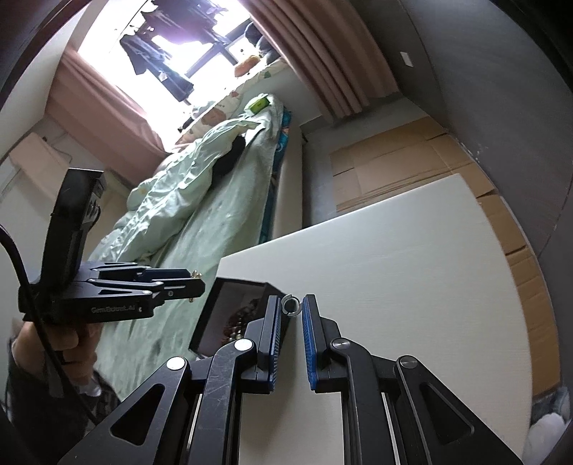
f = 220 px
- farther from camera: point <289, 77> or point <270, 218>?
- point <289, 77>
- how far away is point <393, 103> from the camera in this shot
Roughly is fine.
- roughly 45 inches
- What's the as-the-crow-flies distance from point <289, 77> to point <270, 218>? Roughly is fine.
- roughly 46 inches
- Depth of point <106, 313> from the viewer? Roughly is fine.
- roughly 4 inches
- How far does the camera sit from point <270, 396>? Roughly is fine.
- roughly 8 inches
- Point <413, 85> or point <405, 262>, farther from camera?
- point <413, 85>
